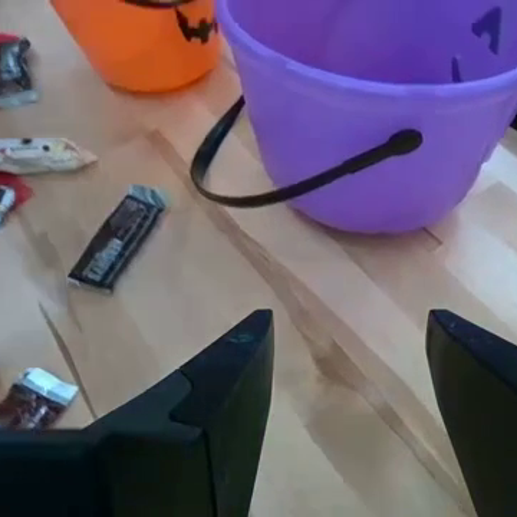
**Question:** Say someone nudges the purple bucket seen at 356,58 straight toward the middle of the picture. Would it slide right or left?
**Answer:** Left

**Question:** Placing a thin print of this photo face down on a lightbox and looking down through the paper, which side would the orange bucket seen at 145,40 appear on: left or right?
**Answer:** Right

